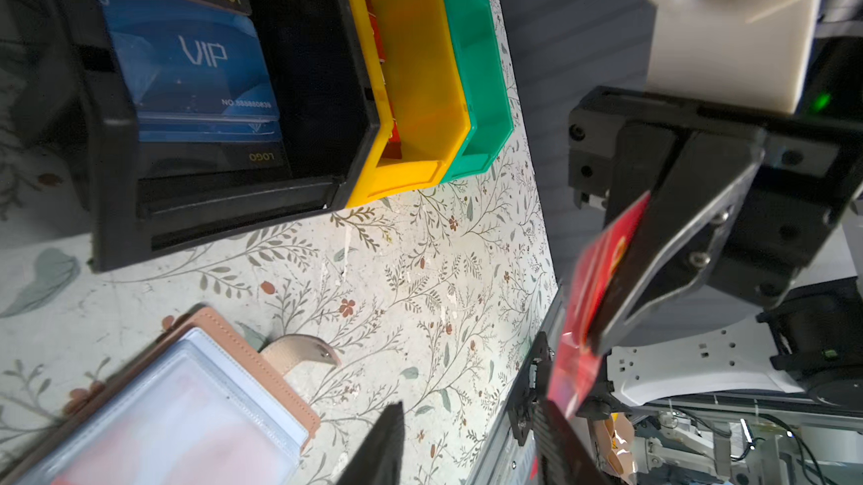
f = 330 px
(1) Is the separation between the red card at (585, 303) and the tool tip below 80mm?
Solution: yes
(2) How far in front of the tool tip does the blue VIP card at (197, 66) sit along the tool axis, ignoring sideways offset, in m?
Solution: approx. 0.123m
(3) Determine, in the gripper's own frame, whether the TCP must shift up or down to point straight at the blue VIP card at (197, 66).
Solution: up
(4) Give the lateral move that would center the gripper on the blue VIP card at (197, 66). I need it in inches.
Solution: 5.4in left
